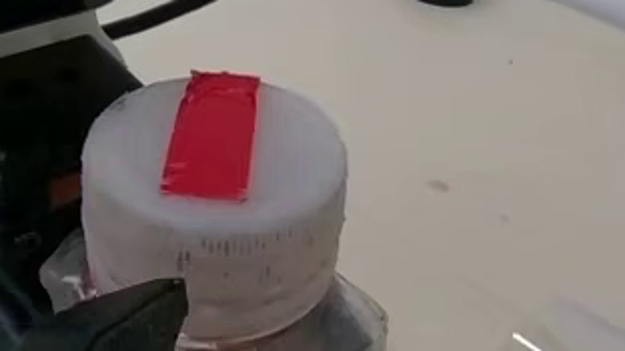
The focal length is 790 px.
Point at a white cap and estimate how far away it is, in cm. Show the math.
Location: (253, 259)
Edge pixels: (83, 210), (343, 210)
Size in the image = 343 − 83 = 260 px
Real size ≈ 4.0 cm
Distance = focal length × real size / size in the image = 790 × 4.0 / 260 = 12.2 cm
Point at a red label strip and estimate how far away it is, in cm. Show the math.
Location: (213, 137)
Edge pixels: (174, 130), (253, 140)
Size in the image = √((253 − 174)² + (140 − 130)²) = 80 px
Real size ≈ 1.2 cm
Distance = focal length × real size / size in the image = 790 × 1.2 / 80 = 11.8 cm
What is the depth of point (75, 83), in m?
0.167
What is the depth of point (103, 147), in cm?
12.1
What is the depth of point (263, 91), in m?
0.134
